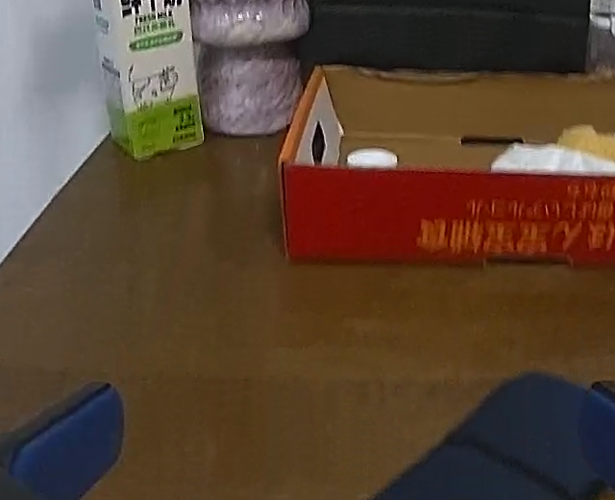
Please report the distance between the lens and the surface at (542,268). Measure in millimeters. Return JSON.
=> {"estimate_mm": 451}
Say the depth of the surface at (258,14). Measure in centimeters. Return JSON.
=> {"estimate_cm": 60.8}
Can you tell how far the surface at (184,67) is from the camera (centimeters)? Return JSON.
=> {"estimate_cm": 62.3}
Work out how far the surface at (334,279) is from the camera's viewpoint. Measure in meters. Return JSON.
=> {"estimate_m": 0.453}
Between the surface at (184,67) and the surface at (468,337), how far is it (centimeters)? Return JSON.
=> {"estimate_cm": 37.2}
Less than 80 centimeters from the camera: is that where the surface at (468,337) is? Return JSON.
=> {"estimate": true}
